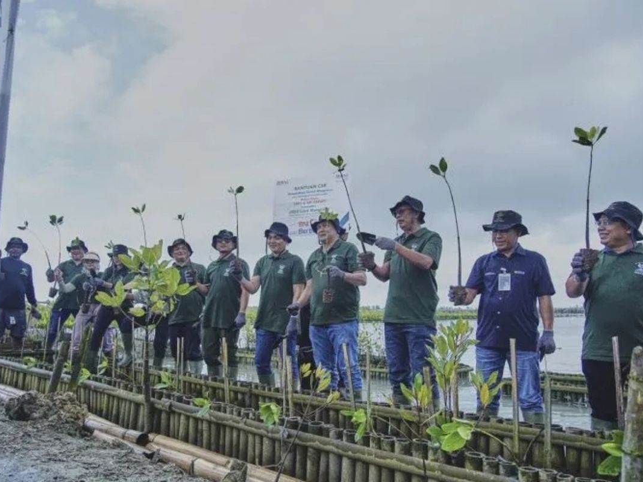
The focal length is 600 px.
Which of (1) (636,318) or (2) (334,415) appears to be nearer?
(1) (636,318)

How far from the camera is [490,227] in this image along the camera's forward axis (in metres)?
4.94

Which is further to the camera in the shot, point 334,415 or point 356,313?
point 356,313

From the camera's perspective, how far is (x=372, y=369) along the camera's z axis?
13233 mm

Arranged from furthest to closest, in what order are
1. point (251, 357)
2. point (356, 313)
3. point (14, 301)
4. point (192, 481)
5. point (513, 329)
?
point (251, 357), point (14, 301), point (356, 313), point (513, 329), point (192, 481)

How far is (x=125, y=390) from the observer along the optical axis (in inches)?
221

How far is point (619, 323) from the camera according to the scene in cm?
401

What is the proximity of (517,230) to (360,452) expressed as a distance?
243 cm

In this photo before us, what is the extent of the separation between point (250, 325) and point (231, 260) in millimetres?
12806

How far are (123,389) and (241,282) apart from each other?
1725mm

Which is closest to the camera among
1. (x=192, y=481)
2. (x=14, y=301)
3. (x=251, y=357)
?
(x=192, y=481)

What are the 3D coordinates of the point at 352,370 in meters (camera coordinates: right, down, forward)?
(0.28, 1.19, 5.52)

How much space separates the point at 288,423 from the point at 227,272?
3.37 meters

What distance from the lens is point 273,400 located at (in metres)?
5.26

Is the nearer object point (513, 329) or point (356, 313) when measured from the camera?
point (513, 329)

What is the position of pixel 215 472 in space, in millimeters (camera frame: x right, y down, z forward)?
(-683, 1488, 3842)

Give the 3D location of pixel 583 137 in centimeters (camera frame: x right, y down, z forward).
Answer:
(161, -64, 372)

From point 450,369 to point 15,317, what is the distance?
27.1 feet

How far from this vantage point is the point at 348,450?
3465mm

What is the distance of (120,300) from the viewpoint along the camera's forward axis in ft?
16.3

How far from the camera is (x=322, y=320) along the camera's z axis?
5763 millimetres

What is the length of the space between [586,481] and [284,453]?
1.83 metres

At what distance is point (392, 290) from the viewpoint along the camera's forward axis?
17.5 feet
